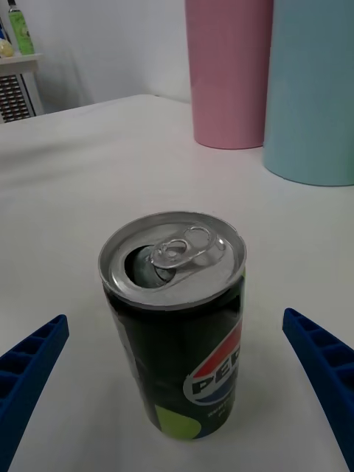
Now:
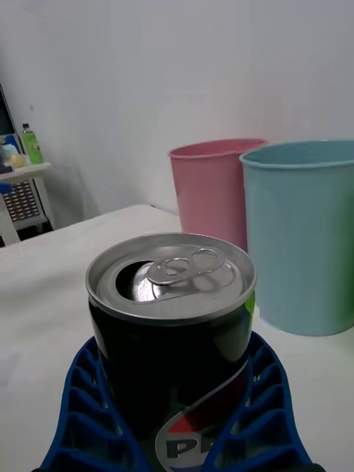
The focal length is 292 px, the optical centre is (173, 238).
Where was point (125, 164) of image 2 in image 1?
[128, 47]
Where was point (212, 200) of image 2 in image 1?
[231, 36]
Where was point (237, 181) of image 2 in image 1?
[265, 6]
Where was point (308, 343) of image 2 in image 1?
[324, 194]
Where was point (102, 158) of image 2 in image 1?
[102, 44]
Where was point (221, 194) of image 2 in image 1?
[244, 26]
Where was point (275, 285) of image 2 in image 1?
[296, 127]
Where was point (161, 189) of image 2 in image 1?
[167, 73]
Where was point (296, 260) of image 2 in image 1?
[328, 86]
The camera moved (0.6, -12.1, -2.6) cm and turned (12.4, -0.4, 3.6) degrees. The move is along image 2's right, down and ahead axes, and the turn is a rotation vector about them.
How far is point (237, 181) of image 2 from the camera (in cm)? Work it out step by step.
Match in image 1: (265, 6)
Lens distortion: too large to triangulate
Depth ≈ 41.9 cm
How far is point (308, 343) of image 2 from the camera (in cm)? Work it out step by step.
Match in image 1: (324, 194)
Lens distortion: small
Without the rotation = (324, 194) rotated by (-12.4, 0.4, -3.6) degrees = (324, 248)
Shift in y = 248 - 343 = -95 px
Pixels from centre = 248 - 238 = 10 px
Depth = (focal length * move down - pixels from centre * move ahead) / shift = (292 * (-12.1) - 10 * (-2.6)) / (-95) = (-3533.2 - (-26)) / (-95) = -3507.2 / (-95) = 36.9 cm
